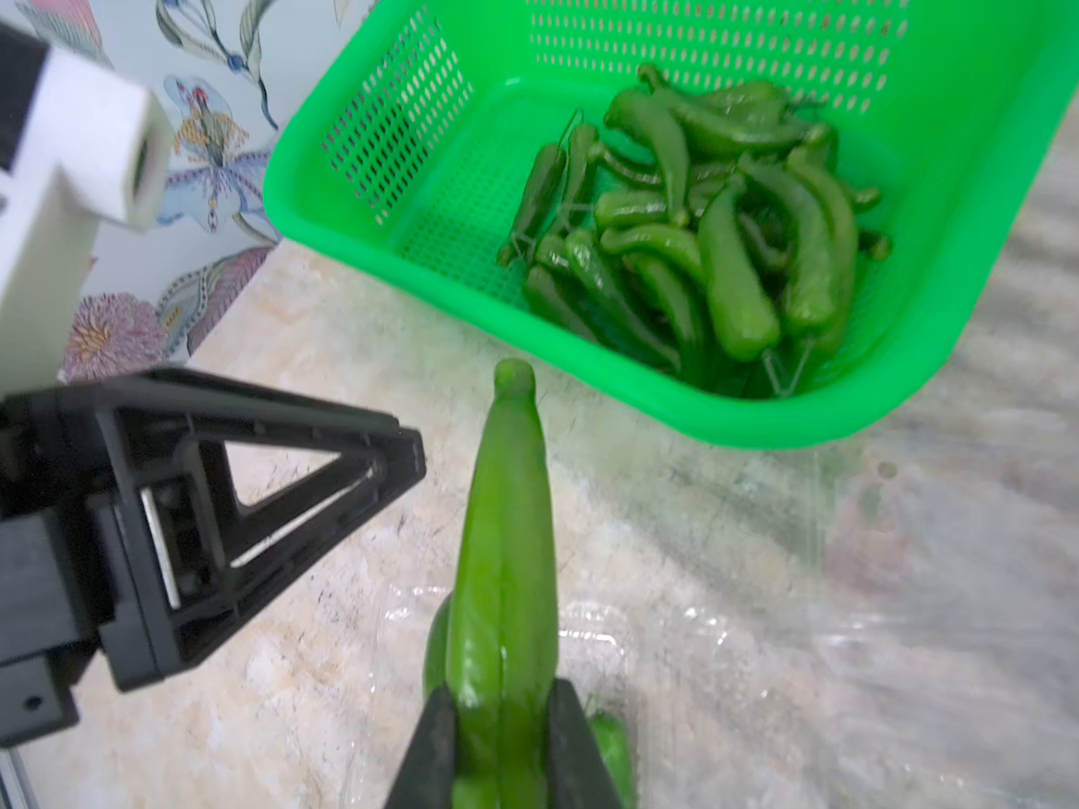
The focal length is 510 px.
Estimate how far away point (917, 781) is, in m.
0.205
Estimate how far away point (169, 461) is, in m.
0.115
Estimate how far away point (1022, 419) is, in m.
0.235
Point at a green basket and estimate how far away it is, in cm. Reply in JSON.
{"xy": [767, 426], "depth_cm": 17.8}
